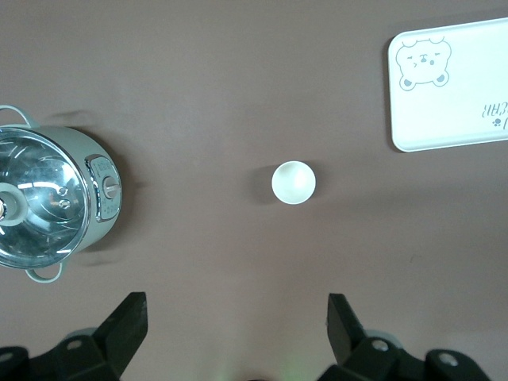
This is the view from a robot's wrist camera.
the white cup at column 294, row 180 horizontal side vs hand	Right
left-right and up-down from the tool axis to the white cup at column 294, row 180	Right: 81 mm / up: 50 mm
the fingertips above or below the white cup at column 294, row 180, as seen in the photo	Below
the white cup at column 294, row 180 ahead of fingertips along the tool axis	430 mm
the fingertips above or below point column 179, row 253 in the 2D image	Below
